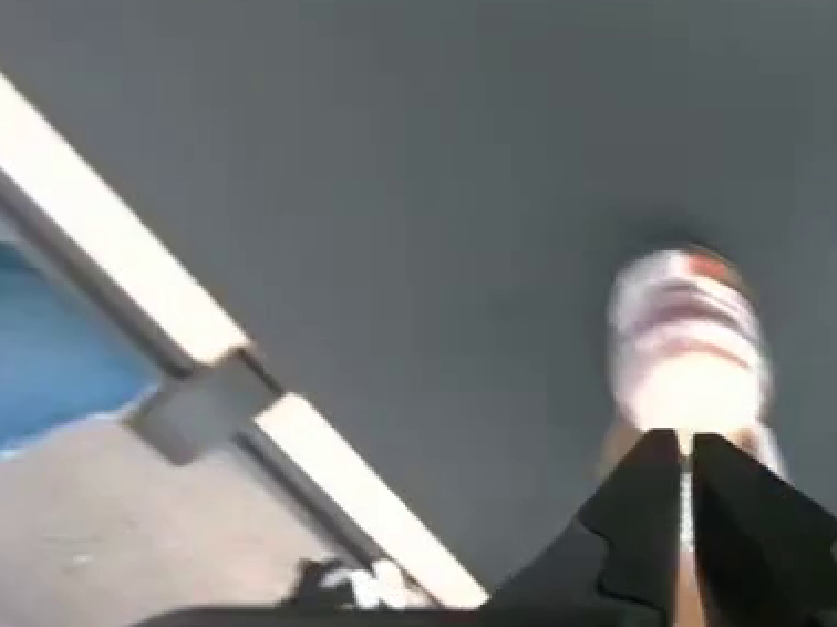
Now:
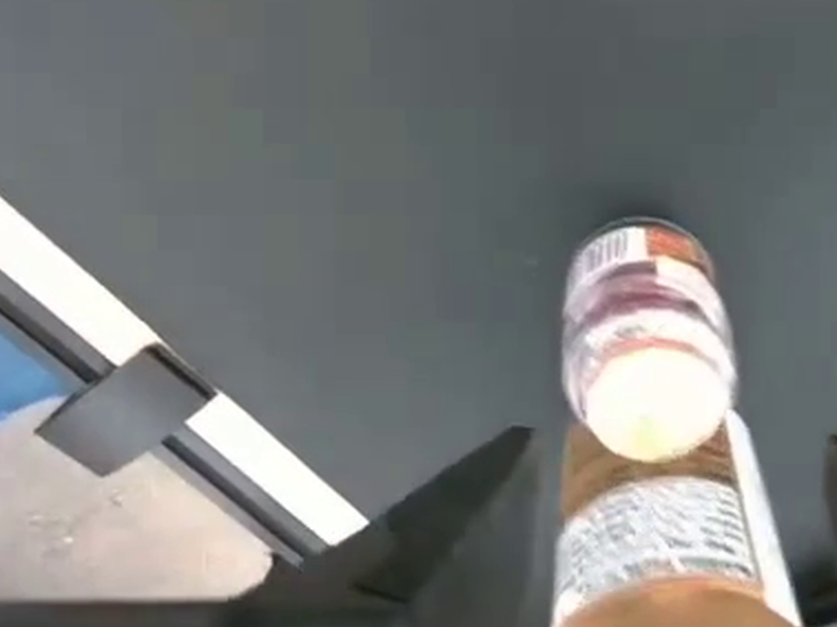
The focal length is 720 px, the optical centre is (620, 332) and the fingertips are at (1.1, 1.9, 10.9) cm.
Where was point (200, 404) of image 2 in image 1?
[270, 403]
